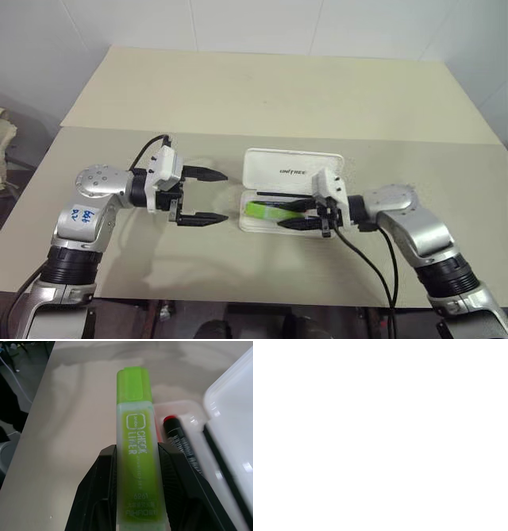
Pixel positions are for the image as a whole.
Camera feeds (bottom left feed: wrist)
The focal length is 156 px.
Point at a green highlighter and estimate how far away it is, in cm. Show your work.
Pixel: (136, 460)
Endpoints: (118, 448), (158, 448)
Apparent span = 158 - 118 = 40 px
Physical span ~ 2.3 cm
Distance = focal length * physical span / apparent span = 156 * 2.3 / 40 = 9.0 cm
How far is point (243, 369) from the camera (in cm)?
13.5
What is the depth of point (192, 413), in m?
0.184
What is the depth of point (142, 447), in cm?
8.7
